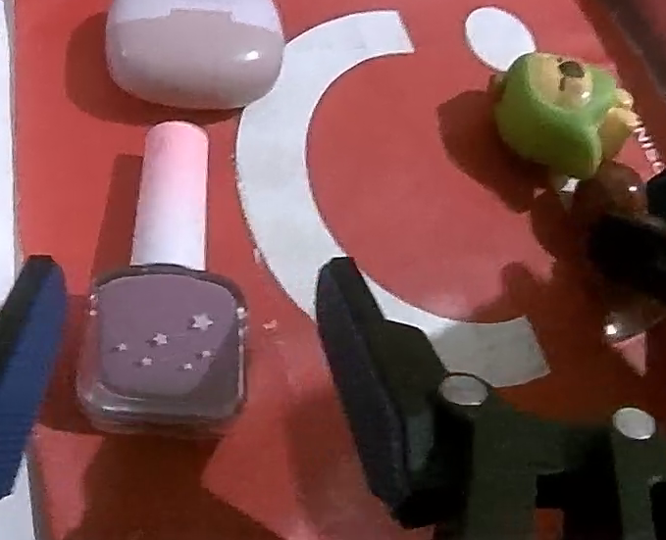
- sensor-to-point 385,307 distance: 0.164 m
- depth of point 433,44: 0.212 m
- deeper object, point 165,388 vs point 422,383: Point 165,388
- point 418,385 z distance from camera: 0.089 m
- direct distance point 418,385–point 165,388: 0.057 m
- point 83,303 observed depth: 0.139 m
